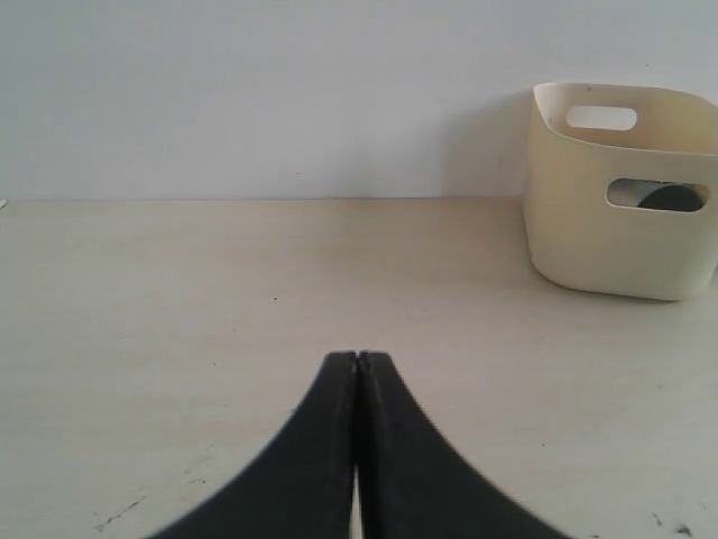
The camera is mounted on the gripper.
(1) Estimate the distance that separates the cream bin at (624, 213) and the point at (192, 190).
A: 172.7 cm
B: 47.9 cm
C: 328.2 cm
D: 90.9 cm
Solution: B
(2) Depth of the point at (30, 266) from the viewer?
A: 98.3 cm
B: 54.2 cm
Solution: B
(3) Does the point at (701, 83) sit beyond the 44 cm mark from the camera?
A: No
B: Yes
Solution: B
